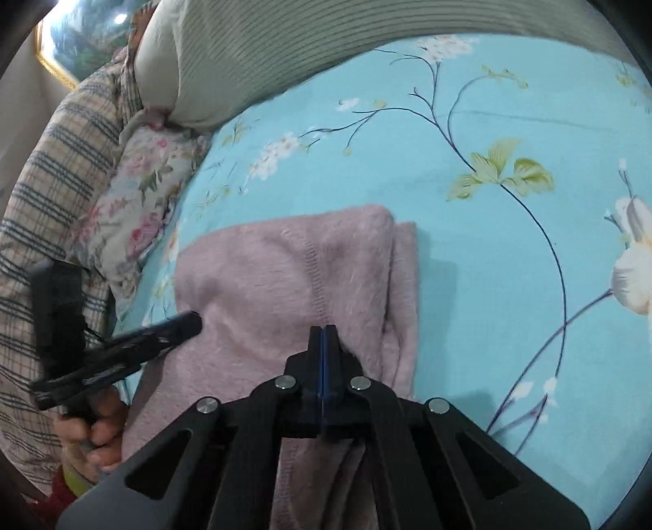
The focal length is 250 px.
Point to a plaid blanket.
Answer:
(53,163)

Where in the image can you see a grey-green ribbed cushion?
(326, 45)

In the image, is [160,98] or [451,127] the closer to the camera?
[451,127]

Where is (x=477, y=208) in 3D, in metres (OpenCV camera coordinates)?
(0.088, -0.035, 0.122)

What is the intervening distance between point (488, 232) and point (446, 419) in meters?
0.100

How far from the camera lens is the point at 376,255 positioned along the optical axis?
113mm

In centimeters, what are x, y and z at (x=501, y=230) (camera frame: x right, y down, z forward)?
(9.7, -2.0, 11.0)

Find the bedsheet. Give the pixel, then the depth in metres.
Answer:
[509, 253], 0.105 metres

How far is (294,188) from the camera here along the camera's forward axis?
0.217 metres

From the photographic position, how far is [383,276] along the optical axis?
11.4 centimetres

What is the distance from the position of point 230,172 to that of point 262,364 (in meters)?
0.272

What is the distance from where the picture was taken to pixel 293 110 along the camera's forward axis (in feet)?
0.916

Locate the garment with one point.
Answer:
[285, 269]

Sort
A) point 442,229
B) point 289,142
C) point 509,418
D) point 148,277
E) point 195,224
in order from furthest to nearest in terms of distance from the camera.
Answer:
point 148,277 → point 195,224 → point 289,142 → point 442,229 → point 509,418

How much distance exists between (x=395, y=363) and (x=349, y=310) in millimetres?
34

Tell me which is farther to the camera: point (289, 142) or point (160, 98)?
point (160, 98)

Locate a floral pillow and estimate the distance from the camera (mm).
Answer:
(135, 204), 411 mm

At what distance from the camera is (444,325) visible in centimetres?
11.1

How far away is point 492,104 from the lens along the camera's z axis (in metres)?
0.129

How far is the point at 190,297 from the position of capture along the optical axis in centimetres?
18.8

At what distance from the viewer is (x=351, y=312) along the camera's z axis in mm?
111

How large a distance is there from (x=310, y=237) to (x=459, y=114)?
5.92 inches
